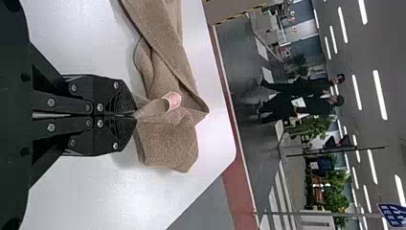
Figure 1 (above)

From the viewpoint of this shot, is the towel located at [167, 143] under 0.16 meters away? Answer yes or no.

no

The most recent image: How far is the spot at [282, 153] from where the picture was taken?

6.3 meters

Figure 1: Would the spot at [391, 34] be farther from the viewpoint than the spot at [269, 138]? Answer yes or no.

no

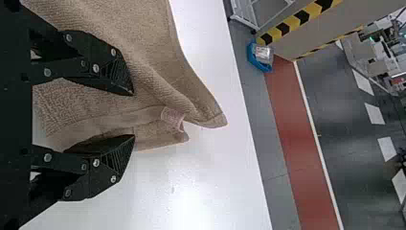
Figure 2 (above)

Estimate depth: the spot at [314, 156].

2.4 meters

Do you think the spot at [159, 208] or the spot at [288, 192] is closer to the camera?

the spot at [159, 208]

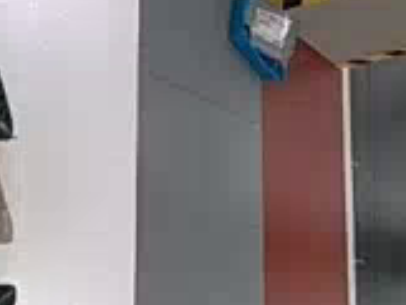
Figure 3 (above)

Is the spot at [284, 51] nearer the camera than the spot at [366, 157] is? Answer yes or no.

yes

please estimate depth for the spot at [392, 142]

3.6 meters

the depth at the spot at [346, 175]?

2.8 meters

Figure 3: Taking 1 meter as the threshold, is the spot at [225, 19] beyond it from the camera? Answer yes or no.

yes

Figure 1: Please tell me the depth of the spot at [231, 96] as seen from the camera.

3.3 meters

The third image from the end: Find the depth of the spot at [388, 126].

5.1 meters

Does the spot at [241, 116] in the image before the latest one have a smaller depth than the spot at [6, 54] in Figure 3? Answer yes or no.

no

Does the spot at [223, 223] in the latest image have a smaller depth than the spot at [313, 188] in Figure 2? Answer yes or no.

yes

